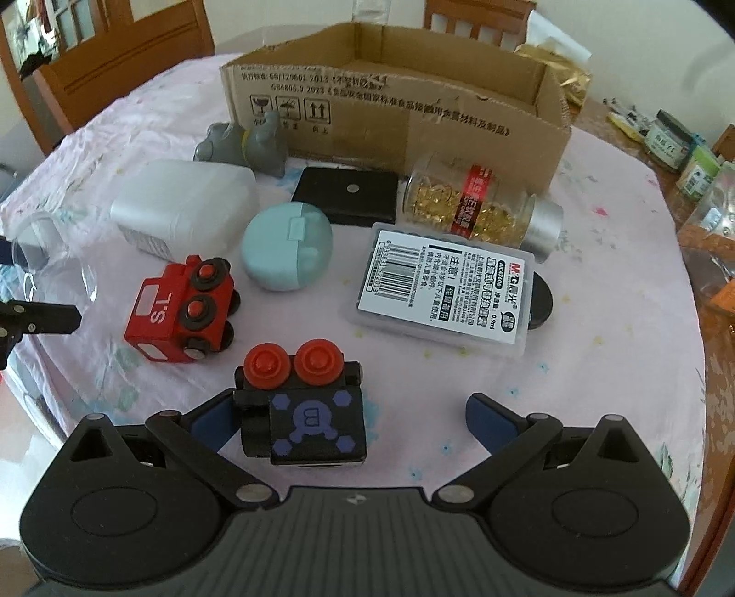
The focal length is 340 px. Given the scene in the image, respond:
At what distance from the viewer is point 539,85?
0.969ft

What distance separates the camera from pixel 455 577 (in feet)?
0.117

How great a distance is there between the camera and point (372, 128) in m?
0.204

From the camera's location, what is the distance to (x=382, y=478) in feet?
0.439

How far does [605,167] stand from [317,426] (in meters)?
0.384

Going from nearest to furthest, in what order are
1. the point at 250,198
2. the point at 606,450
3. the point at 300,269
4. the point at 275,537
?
the point at 275,537 → the point at 606,450 → the point at 300,269 → the point at 250,198

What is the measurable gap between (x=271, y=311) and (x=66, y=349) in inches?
5.54

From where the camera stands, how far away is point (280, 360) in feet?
0.427

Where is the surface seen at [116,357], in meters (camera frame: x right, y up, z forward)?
(-0.135, -0.024, 0.158)

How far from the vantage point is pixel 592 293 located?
18.6cm

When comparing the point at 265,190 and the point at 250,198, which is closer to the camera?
the point at 250,198

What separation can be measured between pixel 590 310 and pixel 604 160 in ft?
0.799

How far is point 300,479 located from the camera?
133 mm

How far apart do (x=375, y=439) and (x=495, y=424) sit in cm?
5.6

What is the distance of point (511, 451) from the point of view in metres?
0.069

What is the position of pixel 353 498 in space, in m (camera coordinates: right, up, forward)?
(0.000, -0.033, 0.056)

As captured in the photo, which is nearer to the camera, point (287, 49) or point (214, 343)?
point (214, 343)
